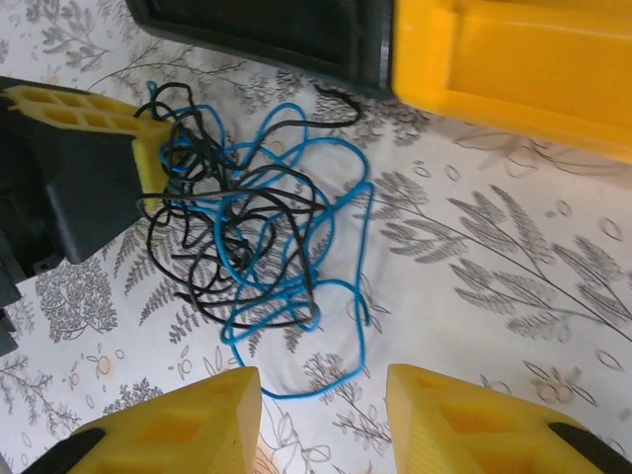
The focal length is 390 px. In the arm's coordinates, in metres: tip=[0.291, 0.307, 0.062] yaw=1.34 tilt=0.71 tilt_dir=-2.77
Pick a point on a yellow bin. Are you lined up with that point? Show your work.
Yellow bin: at (536, 68)
Where the gripper would land if lowered vertically: (381, 352)
Error right in the picture ~ 0.051 m
Error up in the picture ~ 0.071 m
Picture right, in the arm's axes = (cos(yaw), sin(yaw)) = (cos(1.34), sin(1.34)) = (0.229, 0.973)
Picture up, in the arm's axes = (-sin(yaw), cos(yaw)) = (-0.973, 0.229)
Move = error right * picture right + error up * picture up = 0.051 * (0.229, 0.973) + 0.071 * (-0.973, 0.229) = (-0.057, 0.066) m
Target = tip + move = (0.291, 0.307) + (-0.057, 0.066) = (0.234, 0.373) m
Distance to move = sqrt((-0.057)**2 + 0.066**2) = 0.087 m
Lined up (within 0.02 m)? 0.087 >= 0.02, so no
